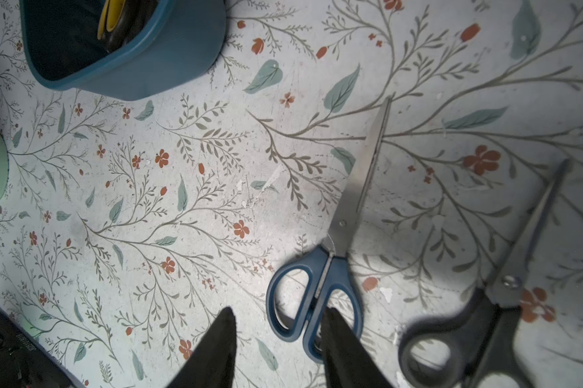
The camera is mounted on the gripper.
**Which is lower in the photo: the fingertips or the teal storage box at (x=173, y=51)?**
the fingertips

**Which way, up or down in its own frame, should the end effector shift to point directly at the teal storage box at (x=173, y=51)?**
up

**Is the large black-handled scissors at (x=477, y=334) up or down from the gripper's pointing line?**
down

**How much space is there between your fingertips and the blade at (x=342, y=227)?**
7.3 cm

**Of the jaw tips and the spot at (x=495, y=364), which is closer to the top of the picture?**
the jaw tips

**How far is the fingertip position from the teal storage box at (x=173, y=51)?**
17.0 cm

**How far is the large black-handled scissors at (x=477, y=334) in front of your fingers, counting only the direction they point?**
1.4 cm

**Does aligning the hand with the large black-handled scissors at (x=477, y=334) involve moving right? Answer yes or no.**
yes

